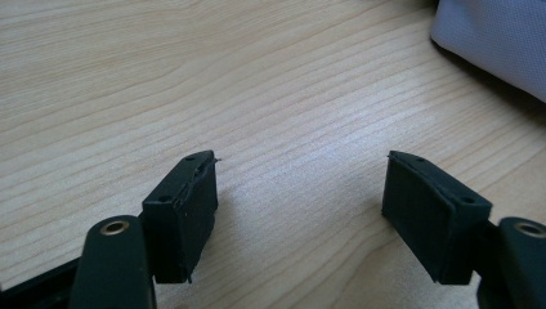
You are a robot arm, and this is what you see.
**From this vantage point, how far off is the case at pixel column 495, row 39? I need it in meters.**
Estimated at 0.121 meters.

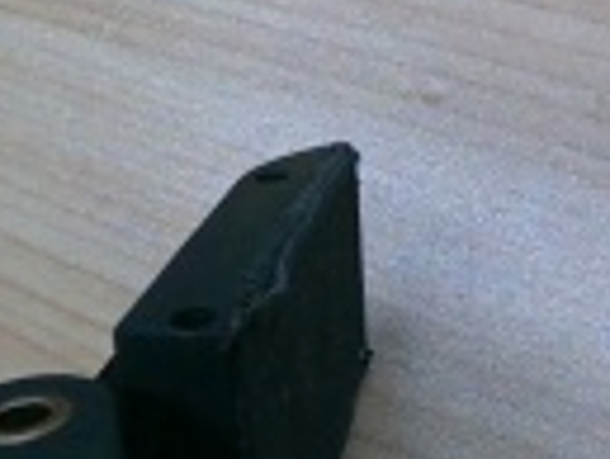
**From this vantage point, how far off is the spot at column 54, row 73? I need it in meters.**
Estimated at 0.134 meters.

